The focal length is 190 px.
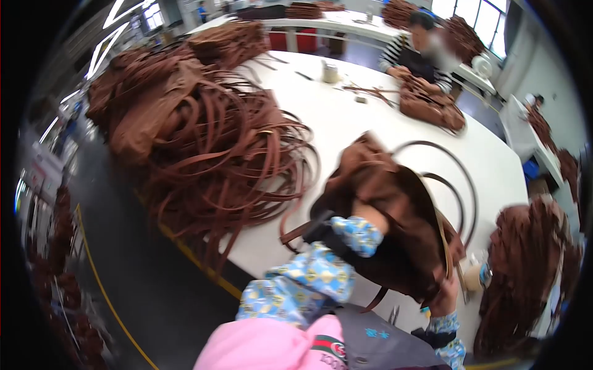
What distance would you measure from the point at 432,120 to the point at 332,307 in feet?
2.792

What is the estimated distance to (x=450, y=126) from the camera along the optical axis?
665 millimetres

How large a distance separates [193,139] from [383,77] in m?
1.004

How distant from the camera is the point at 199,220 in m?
0.488

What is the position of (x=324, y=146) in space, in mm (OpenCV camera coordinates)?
(75, -150, 651)

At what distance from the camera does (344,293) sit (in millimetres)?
243

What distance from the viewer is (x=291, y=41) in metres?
1.694

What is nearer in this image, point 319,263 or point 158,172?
point 319,263

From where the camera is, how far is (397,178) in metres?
0.296

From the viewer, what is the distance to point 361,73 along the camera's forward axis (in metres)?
0.885

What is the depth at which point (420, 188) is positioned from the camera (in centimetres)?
27.9

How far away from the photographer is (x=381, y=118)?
0.727 meters

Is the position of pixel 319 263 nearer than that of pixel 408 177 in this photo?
Yes

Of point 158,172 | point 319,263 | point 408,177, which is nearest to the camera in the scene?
point 319,263

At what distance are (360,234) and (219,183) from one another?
0.404 meters

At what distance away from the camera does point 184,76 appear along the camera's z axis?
16.98 inches

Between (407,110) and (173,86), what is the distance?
924 millimetres

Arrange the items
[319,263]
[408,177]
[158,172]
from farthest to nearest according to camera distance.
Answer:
[158,172], [408,177], [319,263]

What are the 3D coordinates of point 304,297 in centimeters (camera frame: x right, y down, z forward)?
(0.3, 15.7, 24.2)

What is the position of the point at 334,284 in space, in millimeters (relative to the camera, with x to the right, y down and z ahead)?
(44, 133, 238)

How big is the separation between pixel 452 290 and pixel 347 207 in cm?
27.7

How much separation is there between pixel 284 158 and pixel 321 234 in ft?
1.235
